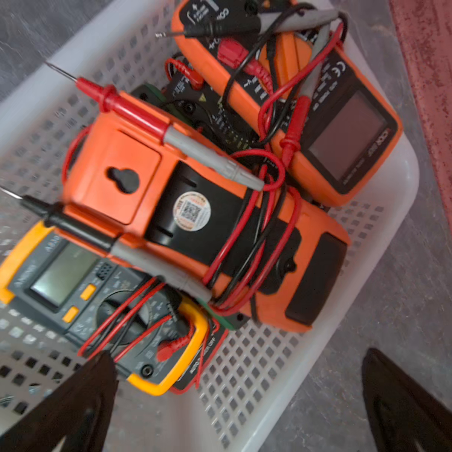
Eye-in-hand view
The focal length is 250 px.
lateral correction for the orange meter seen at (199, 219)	left
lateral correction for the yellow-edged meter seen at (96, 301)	left
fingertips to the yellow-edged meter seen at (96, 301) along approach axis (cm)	7.1
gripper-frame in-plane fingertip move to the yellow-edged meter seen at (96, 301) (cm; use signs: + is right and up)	-9.7, -3.7
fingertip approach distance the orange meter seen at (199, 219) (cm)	6.2
